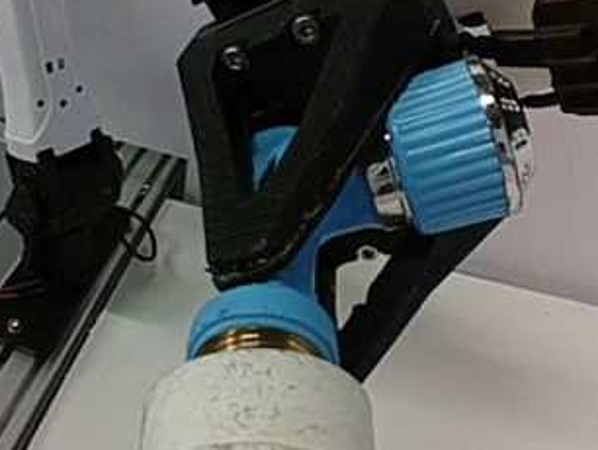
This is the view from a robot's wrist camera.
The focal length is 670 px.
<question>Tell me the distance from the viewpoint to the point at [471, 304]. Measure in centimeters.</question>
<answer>About 68.2 centimeters.</answer>
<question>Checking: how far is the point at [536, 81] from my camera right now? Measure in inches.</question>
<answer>About 6.9 inches.</answer>
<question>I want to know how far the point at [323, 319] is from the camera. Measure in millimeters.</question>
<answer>About 120 millimeters.</answer>
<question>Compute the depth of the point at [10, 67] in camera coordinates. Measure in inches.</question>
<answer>About 17.5 inches.</answer>
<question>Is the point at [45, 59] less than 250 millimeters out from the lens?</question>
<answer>No.</answer>
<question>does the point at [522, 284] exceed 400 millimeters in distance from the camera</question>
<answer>Yes.</answer>
